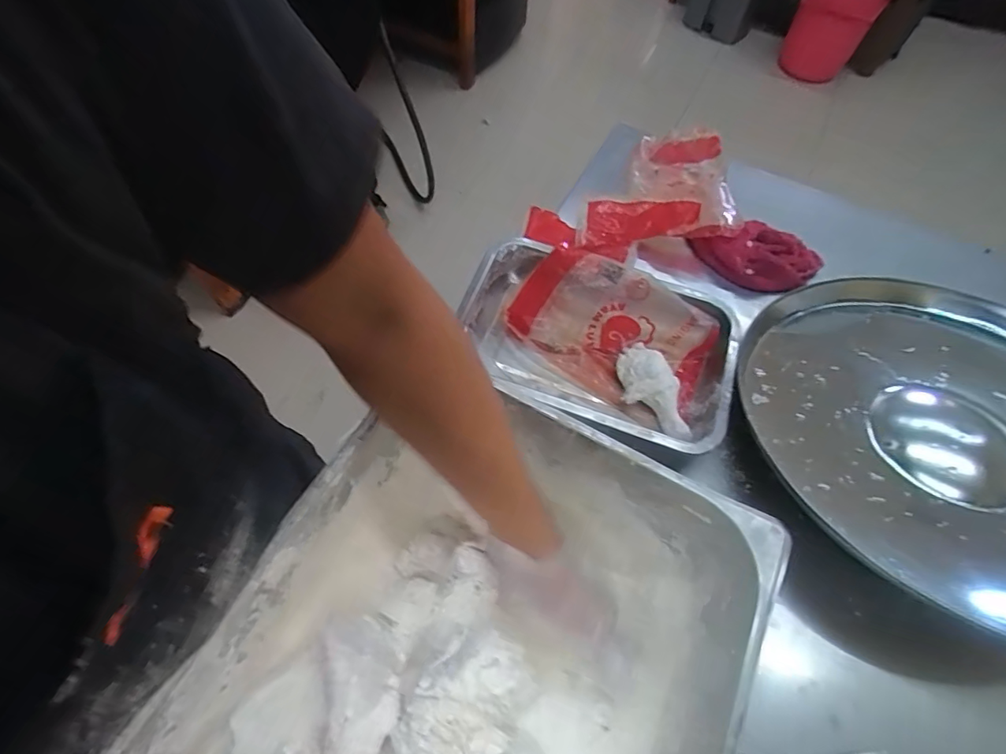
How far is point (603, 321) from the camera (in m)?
0.564
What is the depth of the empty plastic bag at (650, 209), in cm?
72.4
